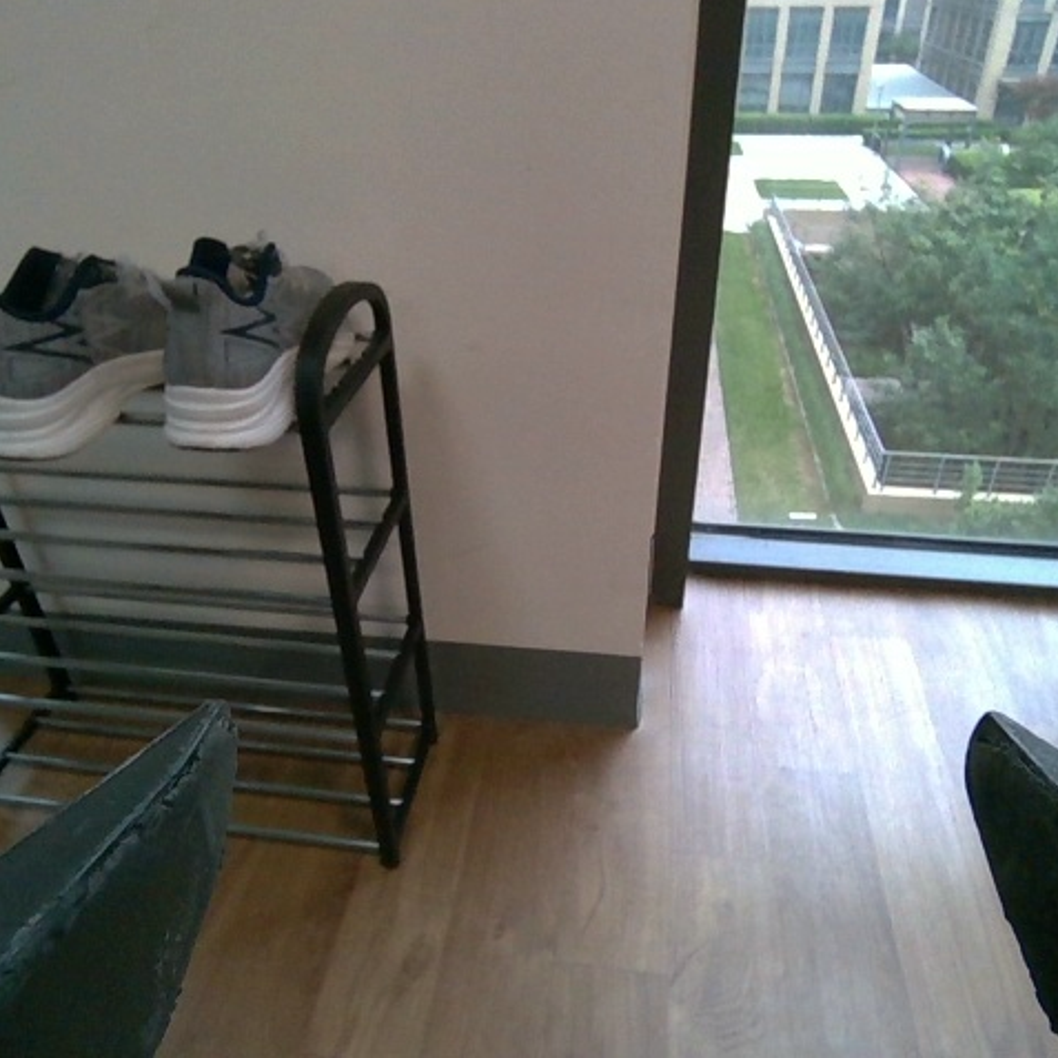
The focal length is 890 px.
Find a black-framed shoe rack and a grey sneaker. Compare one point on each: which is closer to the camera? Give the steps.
Black-framed shoe rack: pixel (65, 670), depth: about 105.4 cm
Grey sneaker: pixel (58, 347), depth: about 60.0 cm
Compare the depths: 60.0 < 105.4
Answer: grey sneaker
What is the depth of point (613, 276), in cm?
73.7
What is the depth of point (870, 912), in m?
0.866
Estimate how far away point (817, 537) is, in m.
1.286
